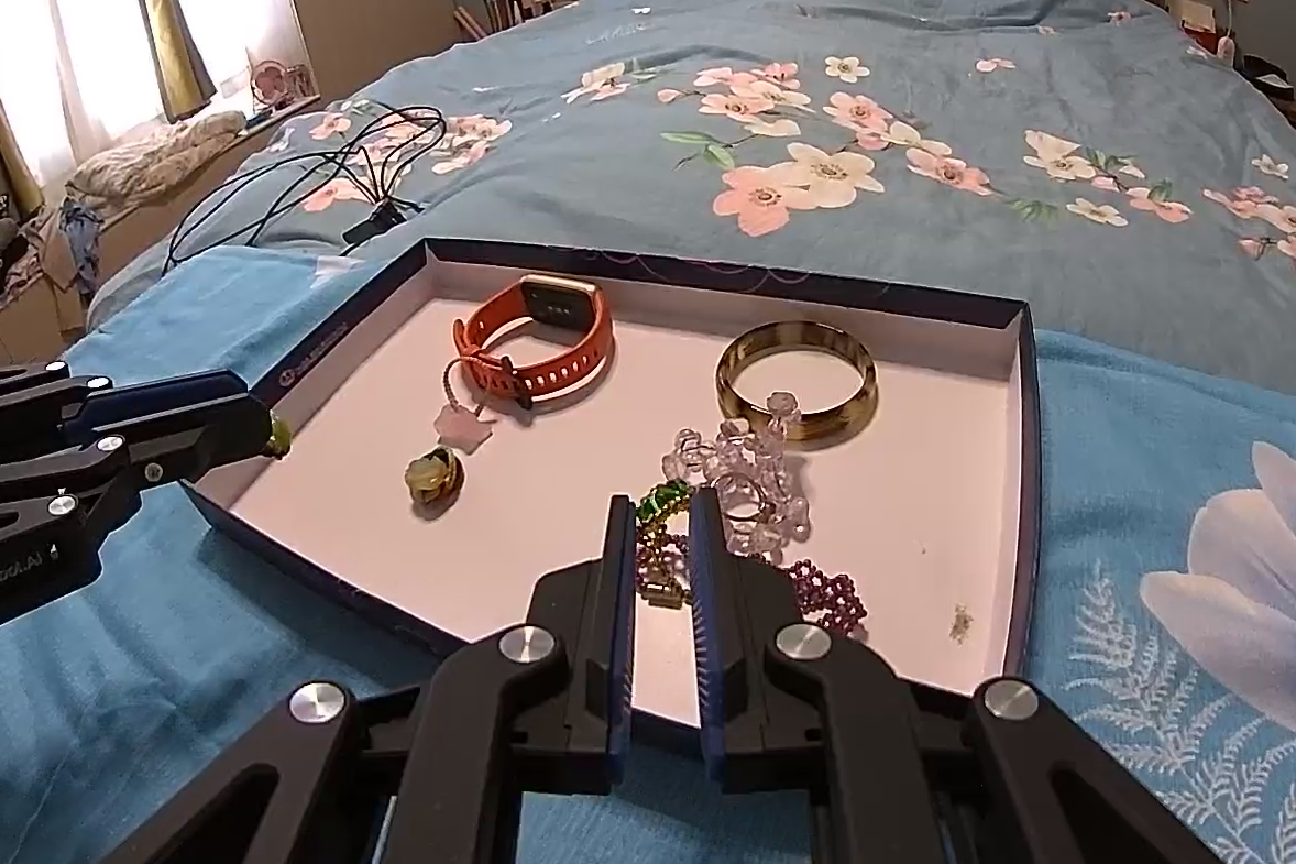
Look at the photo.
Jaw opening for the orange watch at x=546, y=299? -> 67 mm
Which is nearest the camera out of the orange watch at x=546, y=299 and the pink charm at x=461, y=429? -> the pink charm
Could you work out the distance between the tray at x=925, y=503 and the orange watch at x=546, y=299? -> 183 mm
